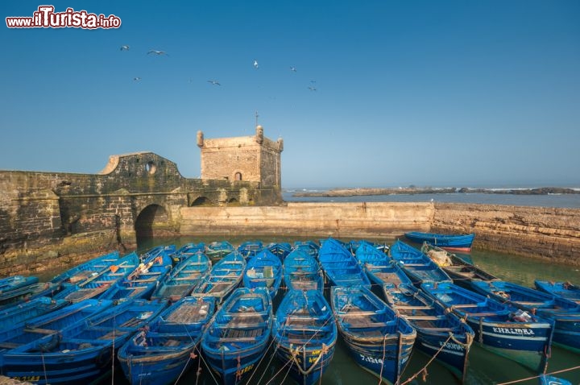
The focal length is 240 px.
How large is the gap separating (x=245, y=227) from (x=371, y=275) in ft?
43.6

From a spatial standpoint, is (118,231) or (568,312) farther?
(118,231)

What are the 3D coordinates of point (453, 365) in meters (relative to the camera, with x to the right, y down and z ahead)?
(3.61, 3.82, 5.23)

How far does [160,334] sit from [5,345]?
3.13m

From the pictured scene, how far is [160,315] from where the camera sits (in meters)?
6.11

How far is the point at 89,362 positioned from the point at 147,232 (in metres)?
17.5

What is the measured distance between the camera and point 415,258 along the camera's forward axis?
11281mm

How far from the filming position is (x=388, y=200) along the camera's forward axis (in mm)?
58594

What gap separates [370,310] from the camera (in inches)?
271

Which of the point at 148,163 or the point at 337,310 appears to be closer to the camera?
the point at 337,310

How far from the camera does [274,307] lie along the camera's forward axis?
833cm

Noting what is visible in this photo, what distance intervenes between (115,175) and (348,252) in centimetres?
1545

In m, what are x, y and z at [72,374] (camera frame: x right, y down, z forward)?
(-4.30, 3.61, 4.68)

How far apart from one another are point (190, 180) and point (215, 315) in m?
17.3

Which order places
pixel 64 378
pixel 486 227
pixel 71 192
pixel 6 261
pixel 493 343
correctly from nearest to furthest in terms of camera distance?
pixel 64 378 < pixel 493 343 < pixel 6 261 < pixel 71 192 < pixel 486 227

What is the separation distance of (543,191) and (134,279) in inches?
3147

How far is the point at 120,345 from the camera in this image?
536cm

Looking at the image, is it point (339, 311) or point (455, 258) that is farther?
point (455, 258)

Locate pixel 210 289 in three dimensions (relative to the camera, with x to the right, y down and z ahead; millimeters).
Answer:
(-2859, 3497, 8516)

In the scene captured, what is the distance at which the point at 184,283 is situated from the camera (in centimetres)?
910

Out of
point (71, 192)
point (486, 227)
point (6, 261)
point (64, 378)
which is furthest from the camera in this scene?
point (486, 227)

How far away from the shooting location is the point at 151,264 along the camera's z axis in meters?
10.3

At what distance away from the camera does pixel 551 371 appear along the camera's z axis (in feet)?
17.3
